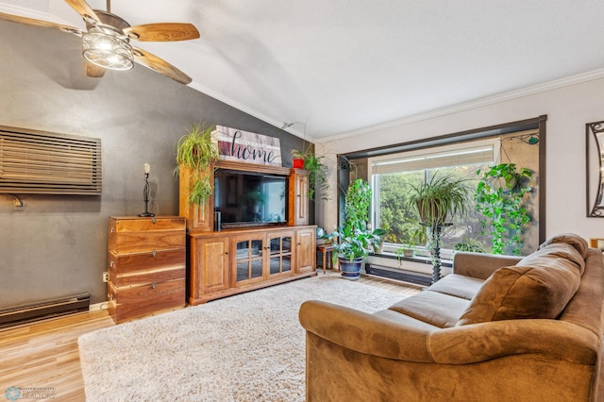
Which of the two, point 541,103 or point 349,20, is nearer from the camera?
point 349,20

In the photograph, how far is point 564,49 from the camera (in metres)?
2.32

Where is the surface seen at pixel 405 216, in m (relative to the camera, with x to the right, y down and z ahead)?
(1.56, 0.23, 4.20)

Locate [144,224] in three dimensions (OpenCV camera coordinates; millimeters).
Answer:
(-1583, 233, 2809)

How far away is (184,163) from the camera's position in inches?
126

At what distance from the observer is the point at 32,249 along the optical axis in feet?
8.96

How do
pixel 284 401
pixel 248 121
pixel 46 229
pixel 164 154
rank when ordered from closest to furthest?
pixel 284 401 < pixel 46 229 < pixel 164 154 < pixel 248 121

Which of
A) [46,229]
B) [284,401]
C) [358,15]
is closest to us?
[284,401]

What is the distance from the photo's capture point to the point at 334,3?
2.16 metres

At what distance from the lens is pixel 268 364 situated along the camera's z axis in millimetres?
1955

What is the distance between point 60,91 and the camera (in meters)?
2.86

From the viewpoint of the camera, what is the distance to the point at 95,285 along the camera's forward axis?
304 centimetres

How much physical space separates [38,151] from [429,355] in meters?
3.53

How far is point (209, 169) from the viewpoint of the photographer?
3266 millimetres

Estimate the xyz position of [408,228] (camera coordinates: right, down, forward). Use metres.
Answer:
(1.58, 0.42, 4.16)

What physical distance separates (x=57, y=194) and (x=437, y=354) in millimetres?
3529

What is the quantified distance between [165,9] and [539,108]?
377 centimetres

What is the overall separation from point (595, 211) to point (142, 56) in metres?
4.16

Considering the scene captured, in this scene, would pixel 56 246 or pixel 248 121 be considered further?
pixel 248 121

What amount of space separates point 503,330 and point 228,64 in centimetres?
338

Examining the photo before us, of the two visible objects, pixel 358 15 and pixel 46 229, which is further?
pixel 46 229

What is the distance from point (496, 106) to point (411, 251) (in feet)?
6.85

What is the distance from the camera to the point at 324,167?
499cm
